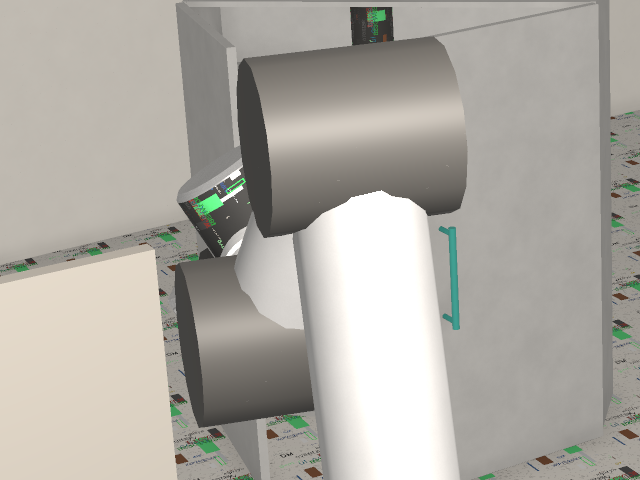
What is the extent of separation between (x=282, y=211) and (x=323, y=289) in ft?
0.156

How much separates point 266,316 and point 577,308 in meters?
1.934

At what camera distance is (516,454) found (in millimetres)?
2928

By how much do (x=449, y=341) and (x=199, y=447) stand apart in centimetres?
50.4

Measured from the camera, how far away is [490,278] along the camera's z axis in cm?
280.7

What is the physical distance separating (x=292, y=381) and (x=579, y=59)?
1824mm

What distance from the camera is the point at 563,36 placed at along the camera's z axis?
275.1 centimetres

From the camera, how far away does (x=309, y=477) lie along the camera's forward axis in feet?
9.656

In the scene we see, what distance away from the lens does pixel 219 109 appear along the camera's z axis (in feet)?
9.060

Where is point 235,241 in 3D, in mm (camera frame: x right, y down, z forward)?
(-54, 1, 1198)

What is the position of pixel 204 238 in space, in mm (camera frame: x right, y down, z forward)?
(-81, -1, 1331)

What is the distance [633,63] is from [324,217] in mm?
3758

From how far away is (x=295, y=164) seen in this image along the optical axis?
3.102 ft

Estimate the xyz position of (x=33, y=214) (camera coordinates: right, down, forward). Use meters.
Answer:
(-0.595, -0.053, 3.927)

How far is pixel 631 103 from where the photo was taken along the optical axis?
4654 mm

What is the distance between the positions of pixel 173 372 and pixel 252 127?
2398 millimetres

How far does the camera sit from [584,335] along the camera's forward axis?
293.0 centimetres

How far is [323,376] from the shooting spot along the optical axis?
3.216 feet
